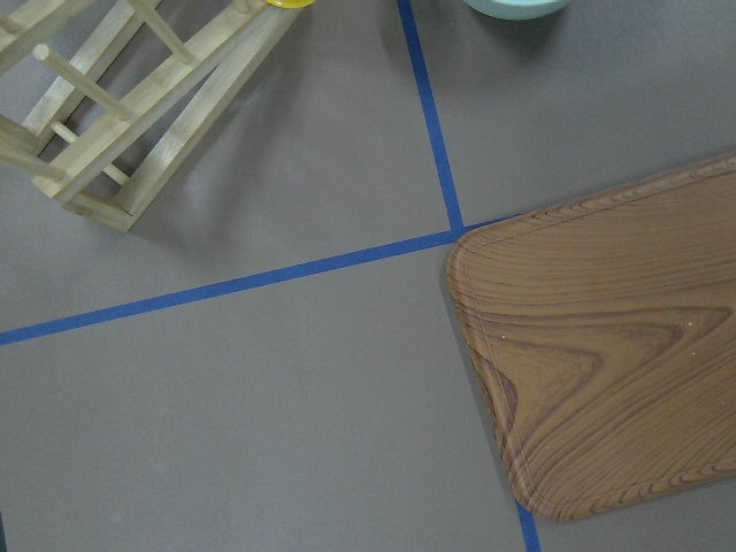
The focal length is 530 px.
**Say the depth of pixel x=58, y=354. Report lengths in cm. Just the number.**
42.7

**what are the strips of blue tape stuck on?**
the grey surface

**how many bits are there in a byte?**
eight

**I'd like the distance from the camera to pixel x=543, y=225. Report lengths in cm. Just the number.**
39.0

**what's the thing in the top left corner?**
a wooden rack with pegs

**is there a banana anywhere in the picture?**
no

